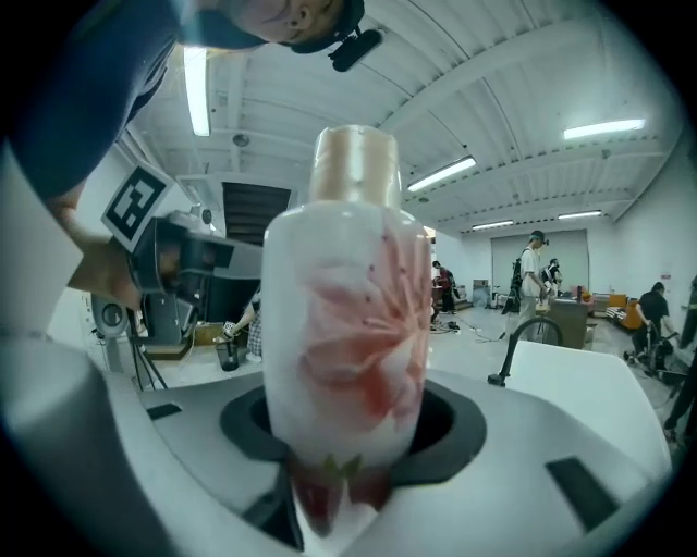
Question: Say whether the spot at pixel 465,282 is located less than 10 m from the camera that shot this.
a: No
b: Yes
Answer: b

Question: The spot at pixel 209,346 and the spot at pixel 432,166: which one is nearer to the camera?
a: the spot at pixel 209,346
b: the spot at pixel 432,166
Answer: a

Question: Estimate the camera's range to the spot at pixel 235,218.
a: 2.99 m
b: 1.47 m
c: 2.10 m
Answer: a

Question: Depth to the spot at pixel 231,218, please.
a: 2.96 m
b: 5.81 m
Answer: a

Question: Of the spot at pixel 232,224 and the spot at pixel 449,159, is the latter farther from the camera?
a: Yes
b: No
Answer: b

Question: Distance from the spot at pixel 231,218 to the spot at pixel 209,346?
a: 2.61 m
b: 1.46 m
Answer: a

